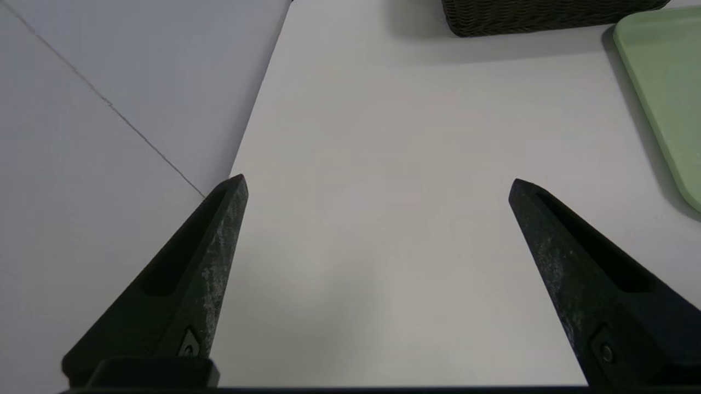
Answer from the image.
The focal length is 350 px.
1. From the camera's point of view, which is nearer: the spot at pixel (621, 128) or the spot at pixel (38, 21)?
Of the two, the spot at pixel (621, 128) and the spot at pixel (38, 21), the one nearest the camera is the spot at pixel (38, 21).
2. Who's closer to the camera, the spot at pixel (358, 100) or the spot at pixel (128, 151)?
In the depth comparison of the spot at pixel (358, 100) and the spot at pixel (128, 151), the closer one is the spot at pixel (128, 151).
3. Pick the nearer of the spot at pixel (459, 102) and the spot at pixel (485, 228).
From the camera's viewpoint, the closer of the spot at pixel (459, 102) and the spot at pixel (485, 228) is the spot at pixel (485, 228).
4. How far from the camera would you say the spot at pixel (545, 71) is in millimetres?
From the lens, the spot at pixel (545, 71) is about 386 mm away.
5. Estimate the real-world distance between the spot at pixel (128, 151) and the spot at pixel (459, 102). [millimetres]
The direct distance between the spot at pixel (128, 151) and the spot at pixel (459, 102) works out to 325 mm.
